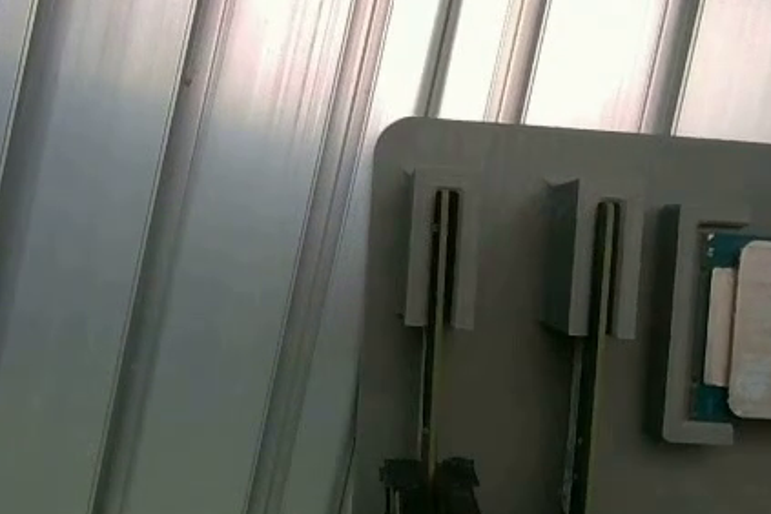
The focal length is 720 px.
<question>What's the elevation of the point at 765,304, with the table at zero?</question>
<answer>Its height is 2.1cm.</answer>
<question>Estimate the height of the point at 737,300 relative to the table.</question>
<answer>It's 2.1cm up.</answer>
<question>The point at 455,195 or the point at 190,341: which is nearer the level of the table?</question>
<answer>It's the point at 190,341.</answer>
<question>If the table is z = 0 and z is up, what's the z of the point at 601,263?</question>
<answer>Its height is 3.2cm.</answer>
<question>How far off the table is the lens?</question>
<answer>The camera is at 18.6cm.</answer>
